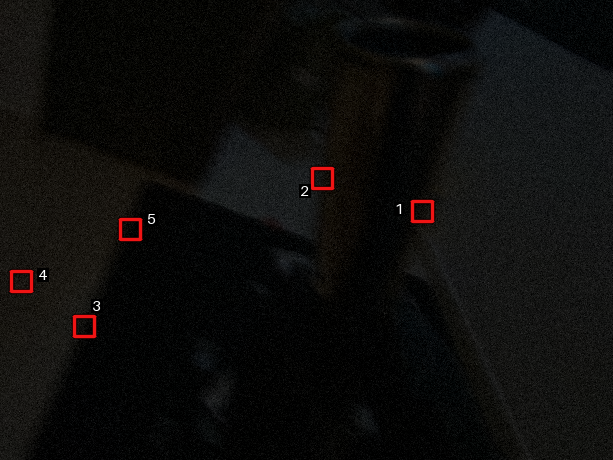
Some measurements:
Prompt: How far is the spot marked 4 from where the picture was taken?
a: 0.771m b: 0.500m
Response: a

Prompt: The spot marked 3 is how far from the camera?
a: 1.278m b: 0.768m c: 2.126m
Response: b

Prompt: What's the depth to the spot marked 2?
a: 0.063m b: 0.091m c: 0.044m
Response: a

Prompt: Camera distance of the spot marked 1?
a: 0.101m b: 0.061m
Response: b

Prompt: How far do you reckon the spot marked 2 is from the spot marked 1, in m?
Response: 0.017m.

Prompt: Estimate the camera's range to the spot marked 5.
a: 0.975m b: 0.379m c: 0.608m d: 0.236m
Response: a

